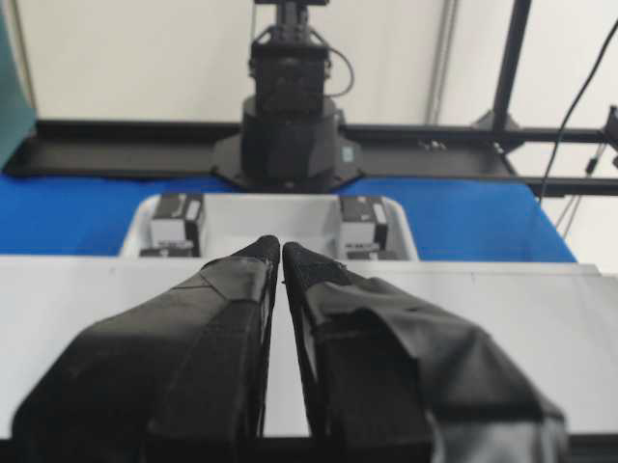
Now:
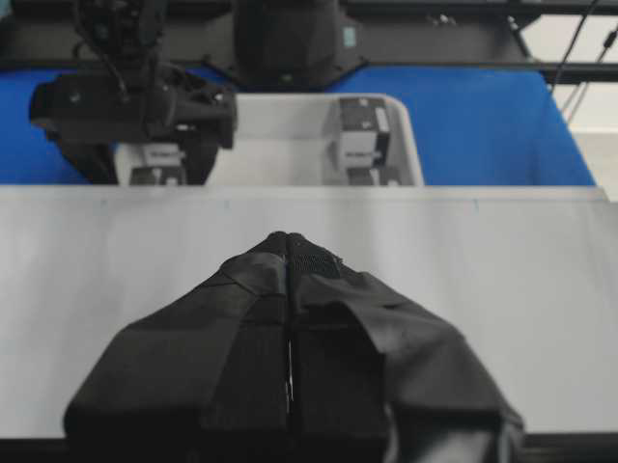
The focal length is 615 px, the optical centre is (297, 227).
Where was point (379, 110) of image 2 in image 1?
[376, 205]
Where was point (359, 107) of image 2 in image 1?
[358, 203]
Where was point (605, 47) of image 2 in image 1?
[588, 173]
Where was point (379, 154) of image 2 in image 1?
[377, 246]
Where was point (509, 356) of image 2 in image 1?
hidden
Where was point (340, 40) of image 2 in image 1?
[339, 156]
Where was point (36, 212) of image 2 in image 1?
[44, 277]
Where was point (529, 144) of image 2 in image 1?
[521, 242]
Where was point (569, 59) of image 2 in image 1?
[551, 174]
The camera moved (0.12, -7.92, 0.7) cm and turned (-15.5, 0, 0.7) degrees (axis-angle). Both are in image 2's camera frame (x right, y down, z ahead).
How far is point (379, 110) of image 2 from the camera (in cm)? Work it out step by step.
Match in image 1: (376, 205)
Lens distortion: small
Corrected for the turn = (376, 205) rotated by (15.5, 0, -0.7) degrees = (378, 31)
Disparity in y = 31 - 110 = -79 px
Pixels from centre = 31 - 227 = -196 px
Depth = (focal length * move down - pixels from centre * move ahead) / disparity = (615 * (-7.92) - (-196) * 0.7) / (-79) = (-4870.8 - (-137.2)) / (-79) = -4733.6 / (-79) = 59.9 cm
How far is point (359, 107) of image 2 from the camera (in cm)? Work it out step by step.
Match in image 1: (358, 203)
Lens distortion: small
Corrected for the turn = (358, 203) rotated by (15.5, 0, -0.7) degrees = (360, 30)
Disparity in y = 30 - 107 = -77 px
Pixels from centre = 30 - 227 = -197 px
Depth = (focal length * move down - pixels from centre * move ahead) / disparity = (615 * (-7.92) - (-197) * 0.7) / (-77) = (-4870.8 - (-137.9)) / (-77) = -4732.9 / (-77) = 61.5 cm
